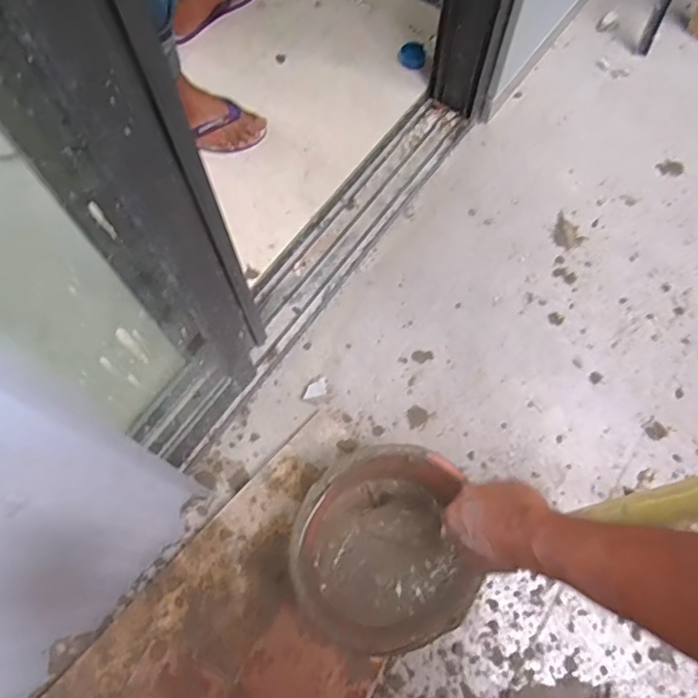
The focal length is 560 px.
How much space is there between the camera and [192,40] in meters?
1.15

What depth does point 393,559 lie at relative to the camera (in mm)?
725

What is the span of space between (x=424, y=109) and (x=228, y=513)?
866 millimetres

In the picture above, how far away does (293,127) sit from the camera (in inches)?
43.30

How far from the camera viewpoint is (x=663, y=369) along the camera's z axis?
97.8 centimetres

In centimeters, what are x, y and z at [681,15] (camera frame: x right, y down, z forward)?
(77.6, -77.8, 129.5)

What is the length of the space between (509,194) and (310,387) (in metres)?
0.57

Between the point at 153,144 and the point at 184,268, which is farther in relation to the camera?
the point at 184,268

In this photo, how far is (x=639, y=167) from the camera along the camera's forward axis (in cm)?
114.1

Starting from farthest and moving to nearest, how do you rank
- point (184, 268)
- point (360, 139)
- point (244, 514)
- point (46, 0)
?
point (360, 139) > point (244, 514) > point (184, 268) > point (46, 0)

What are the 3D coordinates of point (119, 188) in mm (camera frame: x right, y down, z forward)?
(-181, -126, 437)

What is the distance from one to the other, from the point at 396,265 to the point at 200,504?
0.54 metres

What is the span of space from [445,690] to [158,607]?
0.42 meters

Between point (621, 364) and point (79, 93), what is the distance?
0.92m

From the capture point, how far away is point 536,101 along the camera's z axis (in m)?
1.20

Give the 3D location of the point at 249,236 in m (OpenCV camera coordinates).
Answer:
(-0.179, -0.201, 0.993)

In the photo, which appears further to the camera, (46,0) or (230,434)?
(230,434)

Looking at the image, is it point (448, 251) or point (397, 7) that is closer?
point (448, 251)

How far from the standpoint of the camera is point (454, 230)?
3.557 ft

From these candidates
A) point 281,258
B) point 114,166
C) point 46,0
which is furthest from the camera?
point 281,258

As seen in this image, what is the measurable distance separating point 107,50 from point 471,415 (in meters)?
0.75

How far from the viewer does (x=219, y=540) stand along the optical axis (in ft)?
2.71

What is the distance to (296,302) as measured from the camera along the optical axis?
0.98 metres
